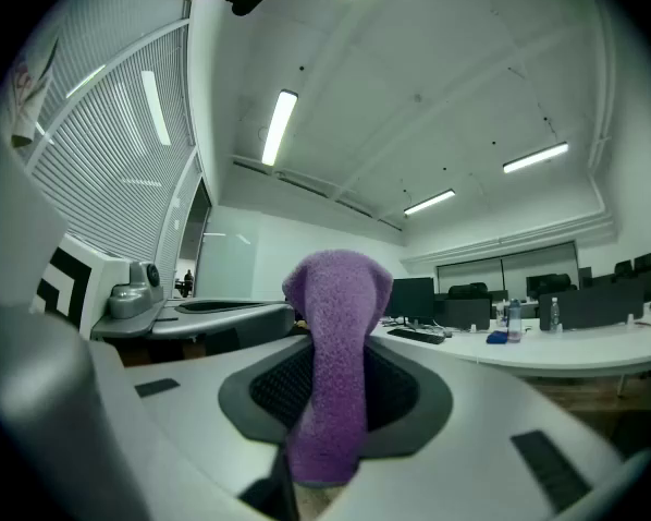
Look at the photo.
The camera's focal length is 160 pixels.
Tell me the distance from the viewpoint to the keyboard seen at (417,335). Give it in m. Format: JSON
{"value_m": 1.06}
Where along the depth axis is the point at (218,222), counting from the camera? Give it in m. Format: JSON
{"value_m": 2.68}
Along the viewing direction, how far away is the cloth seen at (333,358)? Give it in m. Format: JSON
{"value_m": 0.08}
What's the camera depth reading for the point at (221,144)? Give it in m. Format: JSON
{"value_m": 2.00}
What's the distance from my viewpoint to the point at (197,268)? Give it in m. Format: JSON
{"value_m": 2.37}
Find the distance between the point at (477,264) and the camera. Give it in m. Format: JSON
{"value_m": 3.11}
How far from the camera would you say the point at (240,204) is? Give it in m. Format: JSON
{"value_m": 3.05}
